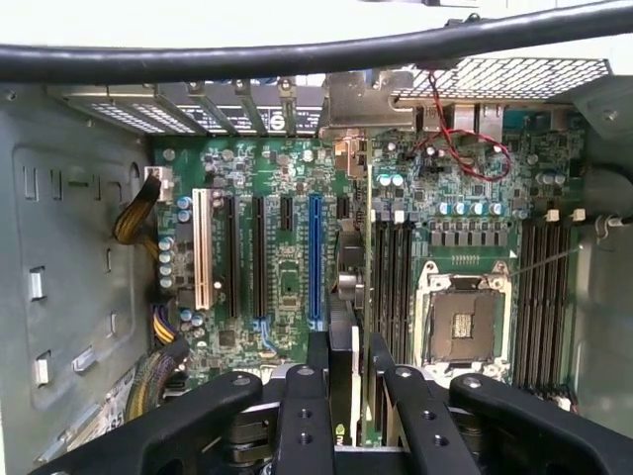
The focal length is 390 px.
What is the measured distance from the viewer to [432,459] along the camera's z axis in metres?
0.070

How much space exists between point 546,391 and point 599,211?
0.479 feet

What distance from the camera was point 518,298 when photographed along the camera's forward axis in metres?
0.306

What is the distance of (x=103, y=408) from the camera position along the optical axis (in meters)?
0.224

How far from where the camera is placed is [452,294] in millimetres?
300

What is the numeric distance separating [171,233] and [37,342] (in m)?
0.132

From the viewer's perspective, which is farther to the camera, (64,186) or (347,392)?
(64,186)

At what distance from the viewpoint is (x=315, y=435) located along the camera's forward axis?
7.8 centimetres

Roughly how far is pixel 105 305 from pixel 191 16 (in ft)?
0.562

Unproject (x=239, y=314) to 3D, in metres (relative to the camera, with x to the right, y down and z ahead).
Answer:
(-0.057, 0.054, 0.293)

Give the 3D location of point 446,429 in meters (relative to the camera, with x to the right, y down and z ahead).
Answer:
(0.027, 0.039, 0.080)

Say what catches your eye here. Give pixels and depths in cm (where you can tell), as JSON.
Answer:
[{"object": "empty processor socket", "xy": [462, 321], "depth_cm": 30.4}, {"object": "gpu", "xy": [345, 283]}]

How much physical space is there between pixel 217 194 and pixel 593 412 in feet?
1.062

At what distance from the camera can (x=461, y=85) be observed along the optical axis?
217mm

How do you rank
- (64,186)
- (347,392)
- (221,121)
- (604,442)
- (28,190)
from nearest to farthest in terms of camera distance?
(604,442), (347,392), (28,190), (64,186), (221,121)

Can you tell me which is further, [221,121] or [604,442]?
[221,121]

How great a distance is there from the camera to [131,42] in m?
0.128

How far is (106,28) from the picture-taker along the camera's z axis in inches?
4.98
